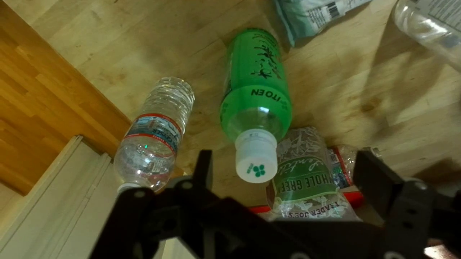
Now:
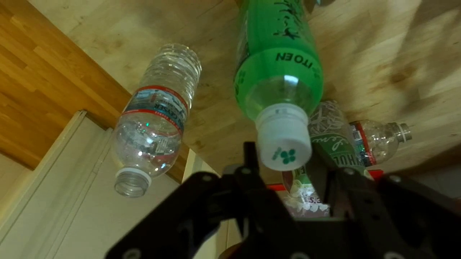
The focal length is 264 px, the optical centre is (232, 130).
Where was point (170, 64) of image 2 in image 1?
[167, 94]
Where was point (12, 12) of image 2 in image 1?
[17, 42]
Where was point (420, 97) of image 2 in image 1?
[389, 124]
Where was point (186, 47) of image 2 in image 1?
[181, 80]
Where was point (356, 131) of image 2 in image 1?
[334, 155]
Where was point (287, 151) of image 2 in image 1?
[258, 167]
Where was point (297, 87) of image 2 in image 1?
[268, 116]
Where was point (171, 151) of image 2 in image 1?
[166, 170]
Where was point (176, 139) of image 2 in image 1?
[171, 160]
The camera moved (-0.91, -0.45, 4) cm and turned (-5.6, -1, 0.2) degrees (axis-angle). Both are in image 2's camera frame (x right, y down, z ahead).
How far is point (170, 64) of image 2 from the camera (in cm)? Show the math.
Same point in image 1: (167, 94)
Lens distortion: small
Corrected for the turn = (167, 94) rotated by (5.6, 1, -0.2) degrees = (171, 68)
Shift in y = 68 - 64 = 4 px, too small to triangulate
Depth ≈ 29.4 cm
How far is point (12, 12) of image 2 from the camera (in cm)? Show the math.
Same point in image 1: (17, 42)
Lens distortion: small
Corrected for the turn = (17, 42) rotated by (5.6, 1, -0.2) degrees = (16, 15)
Shift in x = 16 - 12 = 4 px, too small to triangulate
Depth ≈ 125.7 cm
